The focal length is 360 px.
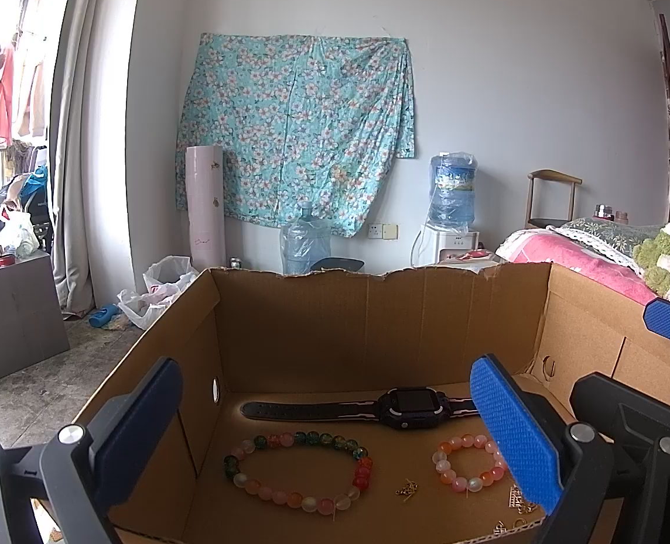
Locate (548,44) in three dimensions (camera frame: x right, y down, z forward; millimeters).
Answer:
(1635, -1708, 1961)

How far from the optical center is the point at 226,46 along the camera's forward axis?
2098 millimetres

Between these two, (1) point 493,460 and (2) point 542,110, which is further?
(2) point 542,110

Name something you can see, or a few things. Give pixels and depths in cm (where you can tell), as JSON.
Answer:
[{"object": "small pink-orange bead bracelet", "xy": [459, 483]}, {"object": "open cardboard box", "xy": [359, 322], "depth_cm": 33.5}, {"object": "black smartwatch", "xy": [406, 404], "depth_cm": 30.5}, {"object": "large multicoloured bead bracelet", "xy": [296, 498]}]

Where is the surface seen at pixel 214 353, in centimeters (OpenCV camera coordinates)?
(-11.1, 7.5, 31.3)

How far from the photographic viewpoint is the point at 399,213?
8.049 feet

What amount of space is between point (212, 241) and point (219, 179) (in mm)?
419

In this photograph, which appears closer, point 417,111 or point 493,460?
point 493,460

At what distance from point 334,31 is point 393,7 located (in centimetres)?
47.7

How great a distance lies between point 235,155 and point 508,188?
1942 millimetres

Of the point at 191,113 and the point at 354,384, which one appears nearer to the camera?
the point at 354,384

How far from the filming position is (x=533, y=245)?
84.2cm

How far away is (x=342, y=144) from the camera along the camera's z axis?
7.596ft

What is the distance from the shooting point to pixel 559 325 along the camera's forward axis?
316mm

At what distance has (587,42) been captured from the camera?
1.90 metres

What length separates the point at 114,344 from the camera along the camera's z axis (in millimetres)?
1543

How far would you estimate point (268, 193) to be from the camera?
242.1 centimetres

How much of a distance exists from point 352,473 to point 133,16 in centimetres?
223.2
